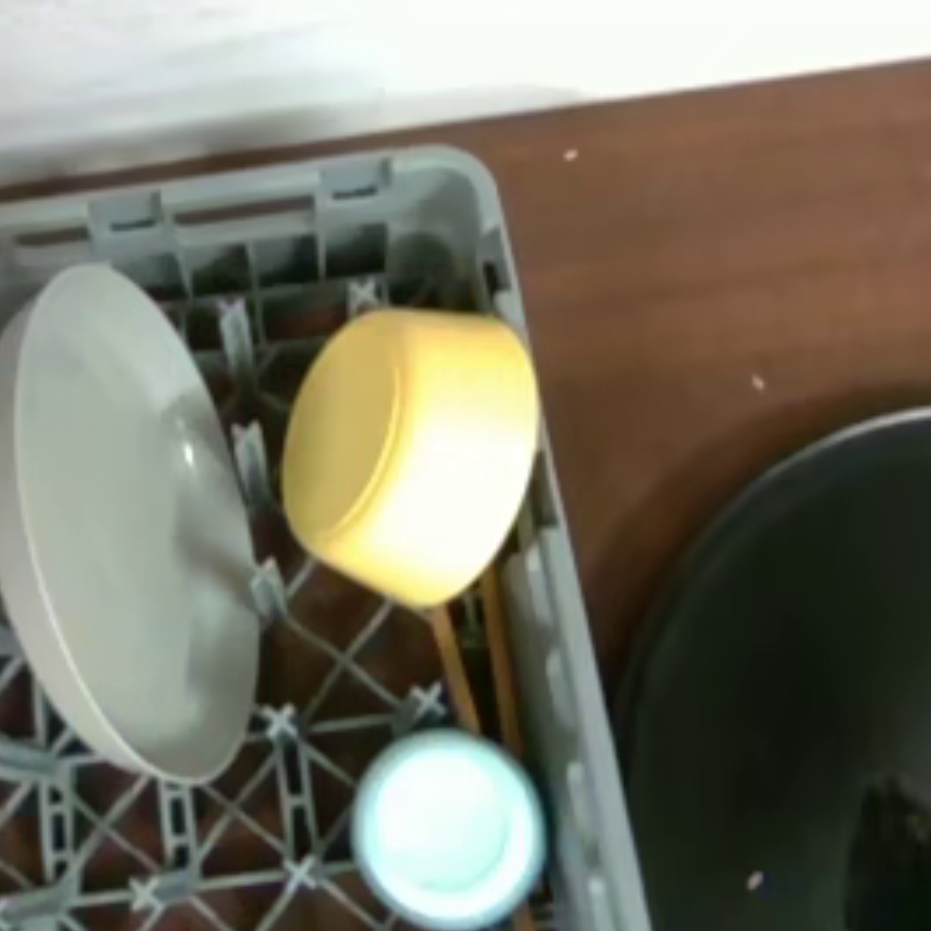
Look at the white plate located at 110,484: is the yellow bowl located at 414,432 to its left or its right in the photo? right
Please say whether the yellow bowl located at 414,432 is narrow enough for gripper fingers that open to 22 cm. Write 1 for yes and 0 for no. 1
